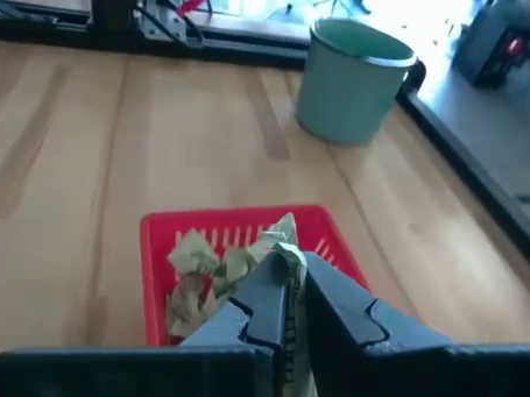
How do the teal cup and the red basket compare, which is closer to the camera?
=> That's the red basket.
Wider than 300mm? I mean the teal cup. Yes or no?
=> No
